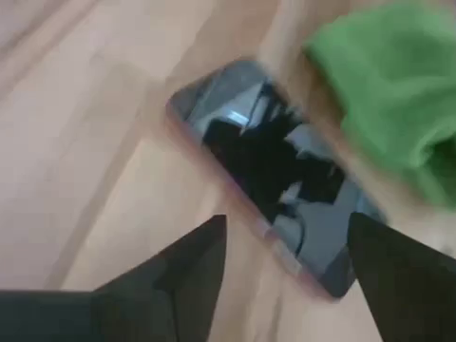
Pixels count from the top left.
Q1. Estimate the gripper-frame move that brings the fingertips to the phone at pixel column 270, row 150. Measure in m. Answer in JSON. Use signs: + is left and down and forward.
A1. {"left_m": 0.003, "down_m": -0.001, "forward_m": 0.091}

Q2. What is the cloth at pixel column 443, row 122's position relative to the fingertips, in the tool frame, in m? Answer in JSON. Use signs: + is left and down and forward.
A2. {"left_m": -0.109, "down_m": -0.017, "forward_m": 0.102}

